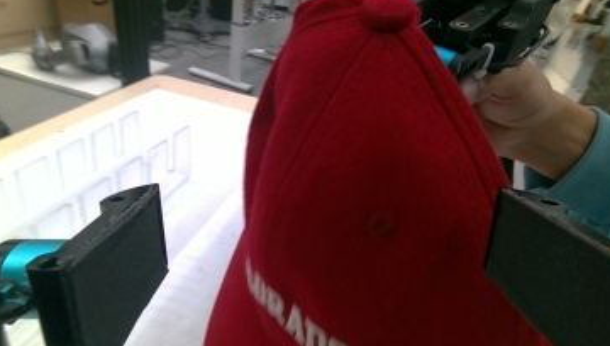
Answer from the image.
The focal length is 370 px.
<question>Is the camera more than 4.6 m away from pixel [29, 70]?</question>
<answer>No.</answer>
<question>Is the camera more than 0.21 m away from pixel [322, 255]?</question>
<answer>No.</answer>
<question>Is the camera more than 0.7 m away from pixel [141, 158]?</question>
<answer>No.</answer>
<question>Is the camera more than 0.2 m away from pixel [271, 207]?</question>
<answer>No.</answer>
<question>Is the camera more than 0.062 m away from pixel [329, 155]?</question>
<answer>Yes.</answer>
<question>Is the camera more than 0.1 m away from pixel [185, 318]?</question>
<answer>Yes.</answer>
